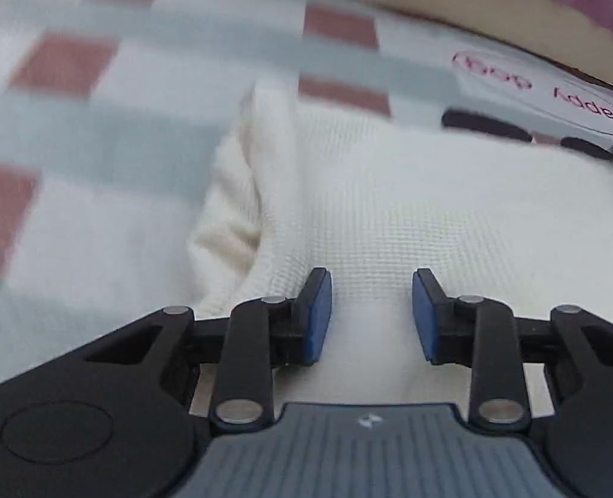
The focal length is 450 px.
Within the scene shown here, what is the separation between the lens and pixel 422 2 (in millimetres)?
414

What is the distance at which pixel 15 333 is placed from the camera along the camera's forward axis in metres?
0.17

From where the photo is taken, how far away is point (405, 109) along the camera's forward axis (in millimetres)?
321

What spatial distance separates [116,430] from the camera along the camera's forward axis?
0.06 metres

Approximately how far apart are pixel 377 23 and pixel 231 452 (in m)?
0.42

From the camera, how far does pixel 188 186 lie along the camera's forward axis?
0.765 feet

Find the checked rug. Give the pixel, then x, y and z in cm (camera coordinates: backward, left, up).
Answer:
(62, 107), at (-23.8, 15.7, 8.1)

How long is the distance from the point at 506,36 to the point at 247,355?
0.51m

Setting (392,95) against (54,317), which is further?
(392,95)

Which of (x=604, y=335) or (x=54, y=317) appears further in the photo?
(x=54, y=317)

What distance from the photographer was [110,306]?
18.7 cm

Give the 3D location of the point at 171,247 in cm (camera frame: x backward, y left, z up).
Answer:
(-21.1, 6.6, -0.1)

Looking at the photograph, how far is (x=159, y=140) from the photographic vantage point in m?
0.24

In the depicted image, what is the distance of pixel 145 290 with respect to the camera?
196 millimetres

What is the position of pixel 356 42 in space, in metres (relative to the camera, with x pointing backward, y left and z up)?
(-0.359, -0.041, 0.182)

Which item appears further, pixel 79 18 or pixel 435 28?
pixel 435 28

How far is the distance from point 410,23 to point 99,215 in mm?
365

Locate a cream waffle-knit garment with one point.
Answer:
(452, 227)

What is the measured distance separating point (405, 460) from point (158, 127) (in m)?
0.24
